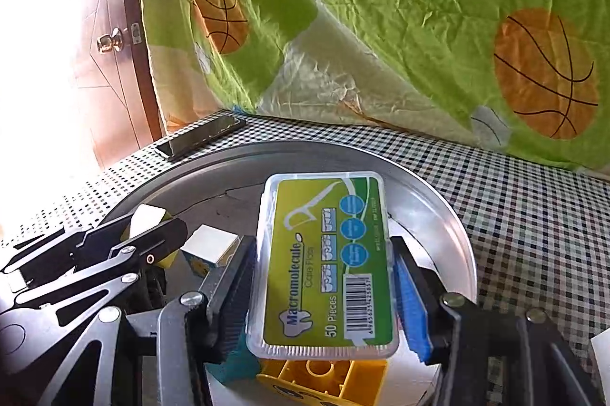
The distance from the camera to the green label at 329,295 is 9.1 centimetres.
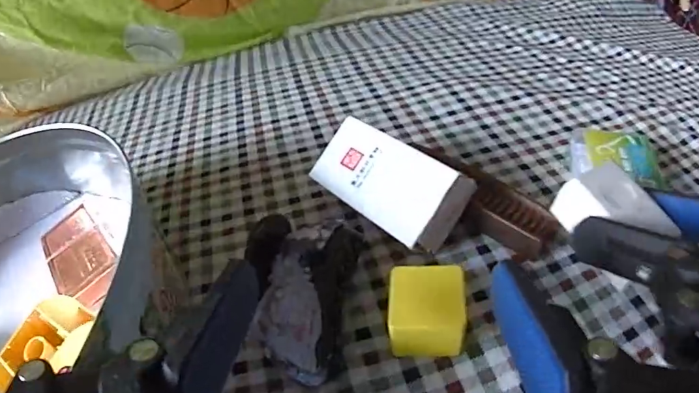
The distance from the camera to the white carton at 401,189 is 19.2 centimetres.
